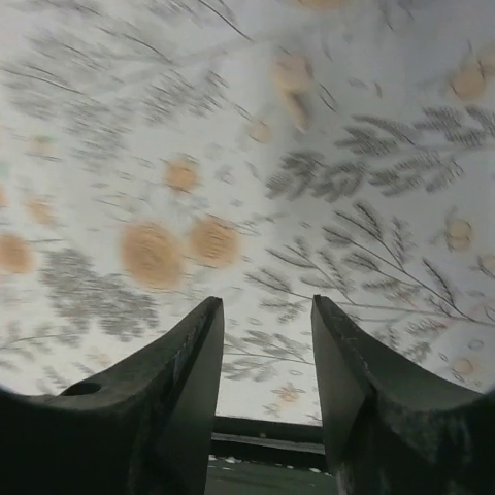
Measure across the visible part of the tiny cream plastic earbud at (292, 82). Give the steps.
True size ≈ 2.6 cm
Endpoints: (292, 56), (292, 119)
Size in the image = 119 - 56 = 63 px
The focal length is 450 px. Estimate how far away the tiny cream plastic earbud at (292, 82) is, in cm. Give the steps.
Distance = focal length × true size / size in the image = 450 × 2.6 / 63 = 18.6 cm
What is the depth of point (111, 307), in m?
0.277
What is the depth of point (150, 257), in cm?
25.3
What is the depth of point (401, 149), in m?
0.189
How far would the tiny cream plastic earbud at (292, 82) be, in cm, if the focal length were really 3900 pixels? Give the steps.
Distance = focal length × true size / size in the image = 3900 × 2.6 / 63 = 161.0 cm
